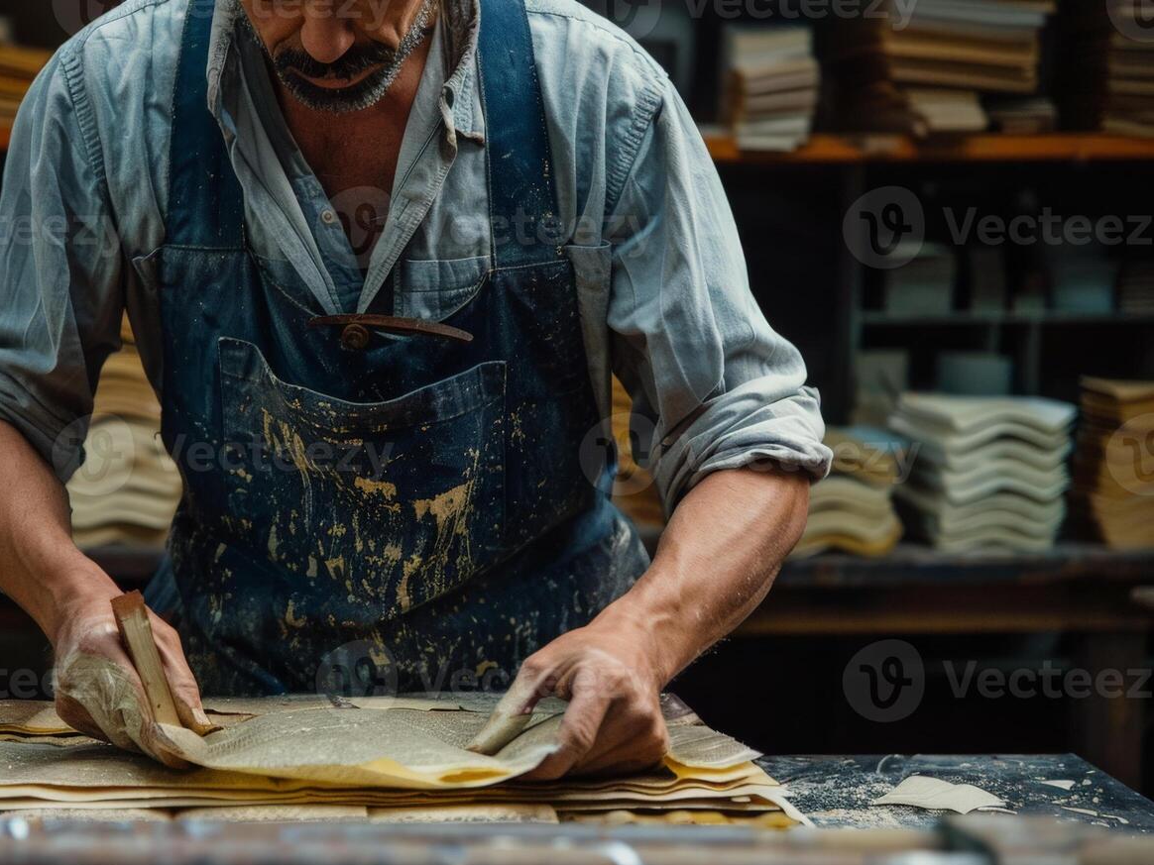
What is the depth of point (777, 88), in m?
4.109
